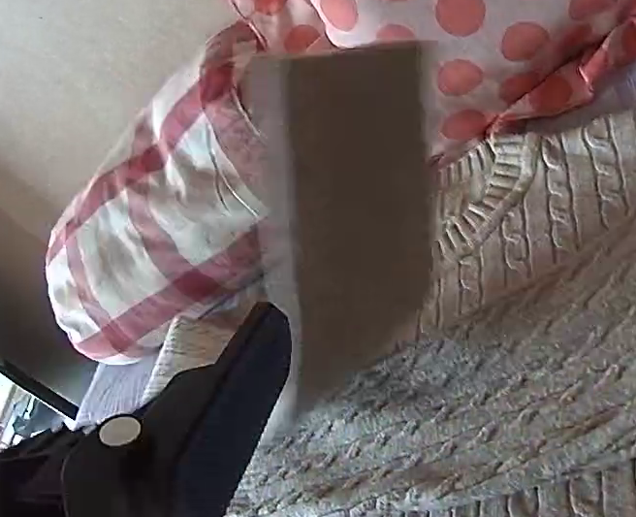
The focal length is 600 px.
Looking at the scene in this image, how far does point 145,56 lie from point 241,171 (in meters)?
0.218

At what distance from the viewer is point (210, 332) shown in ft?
1.572

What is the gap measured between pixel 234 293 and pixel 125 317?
0.116m

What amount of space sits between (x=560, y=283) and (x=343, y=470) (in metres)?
0.141

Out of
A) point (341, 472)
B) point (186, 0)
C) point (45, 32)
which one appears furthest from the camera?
point (45, 32)

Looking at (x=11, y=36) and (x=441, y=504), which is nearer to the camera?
(x=441, y=504)

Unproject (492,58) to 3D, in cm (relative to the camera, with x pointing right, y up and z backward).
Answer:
(9.2, 10.7, -29.8)

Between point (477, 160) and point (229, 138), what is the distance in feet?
0.546

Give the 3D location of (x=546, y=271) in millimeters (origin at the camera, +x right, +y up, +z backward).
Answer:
(101, -7, -254)

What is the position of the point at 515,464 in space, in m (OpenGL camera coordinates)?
(0.070, -0.081, -0.211)

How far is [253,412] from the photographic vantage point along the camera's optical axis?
103 mm

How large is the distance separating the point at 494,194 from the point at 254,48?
0.202 metres

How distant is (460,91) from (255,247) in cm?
19.8

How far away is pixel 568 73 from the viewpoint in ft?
1.036

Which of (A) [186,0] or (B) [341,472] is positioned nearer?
(B) [341,472]

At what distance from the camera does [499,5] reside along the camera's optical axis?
10.91 inches

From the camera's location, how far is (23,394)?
3.157 feet

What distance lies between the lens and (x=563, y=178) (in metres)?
0.276

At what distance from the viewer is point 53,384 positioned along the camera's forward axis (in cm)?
105.2

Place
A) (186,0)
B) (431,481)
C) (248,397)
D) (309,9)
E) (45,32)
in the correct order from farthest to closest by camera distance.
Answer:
(45,32), (186,0), (309,9), (431,481), (248,397)

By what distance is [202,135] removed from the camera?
413 millimetres

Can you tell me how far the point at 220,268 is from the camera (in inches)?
18.40

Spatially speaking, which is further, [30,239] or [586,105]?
[30,239]
